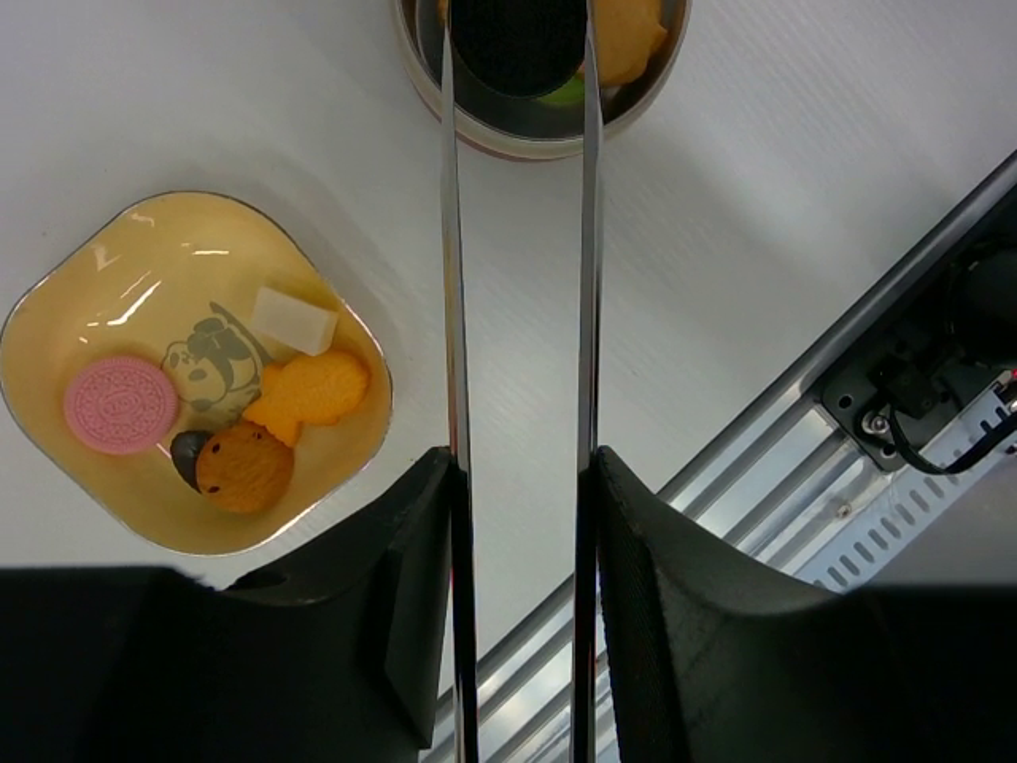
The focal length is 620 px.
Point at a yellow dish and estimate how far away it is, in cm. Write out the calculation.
Pixel: (161, 290)
Edges: (81, 246), (307, 510)
Apparent span = sqrt((307 - 81)^2 + (510 - 246)^2) = 348 px
True span ≈ 14.6 cm
Depth = focal length * true span / apparent span = 620 * 14.6 / 348 = 26.0 cm
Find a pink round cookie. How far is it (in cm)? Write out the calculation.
Pixel: (121, 404)
Edges: (120, 356), (120, 453)
Apparent span = 453 - 356 = 97 px
True span ≈ 4.4 cm
Depth = focal length * true span / apparent span = 620 * 4.4 / 97 = 28.1 cm
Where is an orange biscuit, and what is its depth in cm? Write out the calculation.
Pixel: (309, 390)
Edges: (289, 362), (322, 424)
Apparent span = sqrt((322 - 289)^2 + (424 - 362)^2) = 70 px
True span ≈ 3.3 cm
Depth = focal length * true span / apparent span = 620 * 3.3 / 70 = 29.2 cm
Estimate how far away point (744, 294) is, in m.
0.315
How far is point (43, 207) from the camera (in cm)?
27.2
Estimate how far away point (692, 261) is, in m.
0.308
